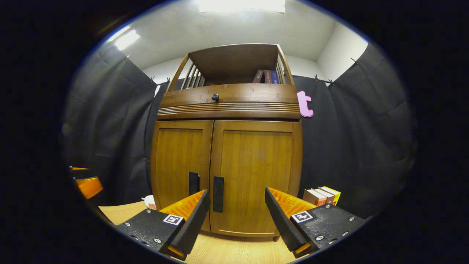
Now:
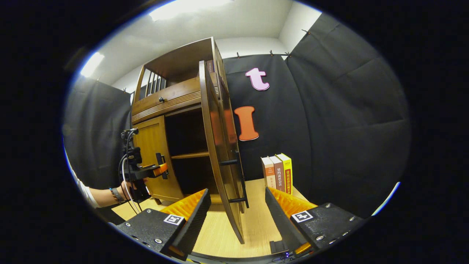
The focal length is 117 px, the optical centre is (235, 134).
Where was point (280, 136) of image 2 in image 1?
[315, 167]
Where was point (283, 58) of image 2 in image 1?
[326, 85]
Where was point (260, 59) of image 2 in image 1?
[306, 82]
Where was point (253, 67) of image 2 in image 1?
[299, 89]
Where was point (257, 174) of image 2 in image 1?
hidden
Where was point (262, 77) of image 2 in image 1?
[308, 102]
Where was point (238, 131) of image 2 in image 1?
hidden
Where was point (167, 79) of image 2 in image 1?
[207, 79]
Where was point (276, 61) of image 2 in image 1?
[320, 88]
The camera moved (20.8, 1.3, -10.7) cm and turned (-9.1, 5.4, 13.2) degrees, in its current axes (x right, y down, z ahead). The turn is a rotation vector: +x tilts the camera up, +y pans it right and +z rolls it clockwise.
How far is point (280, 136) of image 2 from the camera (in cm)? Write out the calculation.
Same point in image 1: (315, 167)
Lens distortion: too large to triangulate
Depth ≈ 88.9 cm
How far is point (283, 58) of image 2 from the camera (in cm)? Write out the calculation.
Same point in image 1: (326, 85)
Lens distortion: too large to triangulate
Depth ≈ 93.9 cm
